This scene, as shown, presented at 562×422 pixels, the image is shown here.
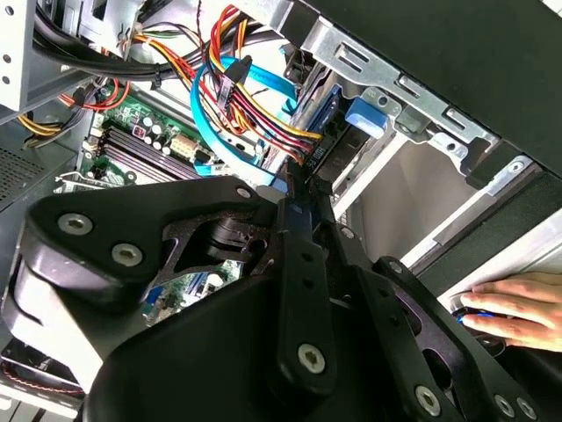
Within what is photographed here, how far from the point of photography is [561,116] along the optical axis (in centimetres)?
12.0

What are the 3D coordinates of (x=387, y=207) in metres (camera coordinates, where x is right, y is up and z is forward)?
(0.082, 0.002, 0.263)

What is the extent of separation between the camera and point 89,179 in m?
0.34

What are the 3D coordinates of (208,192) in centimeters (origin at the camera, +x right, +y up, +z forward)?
(-2.1, 0.5, 10.4)

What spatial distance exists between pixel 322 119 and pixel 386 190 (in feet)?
0.47

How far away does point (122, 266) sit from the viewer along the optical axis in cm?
6.8

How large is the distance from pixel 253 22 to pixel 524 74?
0.499ft

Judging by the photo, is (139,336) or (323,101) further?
(323,101)

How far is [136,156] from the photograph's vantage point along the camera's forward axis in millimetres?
335

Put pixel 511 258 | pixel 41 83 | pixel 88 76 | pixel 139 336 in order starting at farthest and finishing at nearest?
1. pixel 511 258
2. pixel 88 76
3. pixel 41 83
4. pixel 139 336

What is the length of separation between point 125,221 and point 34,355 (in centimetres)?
34.7

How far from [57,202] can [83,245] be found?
0.01 meters

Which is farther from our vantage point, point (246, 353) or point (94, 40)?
point (94, 40)

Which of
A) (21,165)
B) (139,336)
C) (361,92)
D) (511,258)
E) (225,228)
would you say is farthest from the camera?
(511,258)

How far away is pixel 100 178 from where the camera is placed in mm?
351

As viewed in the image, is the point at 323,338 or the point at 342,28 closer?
the point at 323,338

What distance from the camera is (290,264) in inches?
3.42

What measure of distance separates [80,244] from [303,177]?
102 millimetres

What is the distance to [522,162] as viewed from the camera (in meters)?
0.14

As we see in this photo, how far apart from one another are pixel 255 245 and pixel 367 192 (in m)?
0.22

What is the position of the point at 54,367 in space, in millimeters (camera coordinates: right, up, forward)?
(-214, -151, 327)

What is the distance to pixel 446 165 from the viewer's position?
0.682ft

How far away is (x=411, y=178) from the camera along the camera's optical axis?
0.820ft
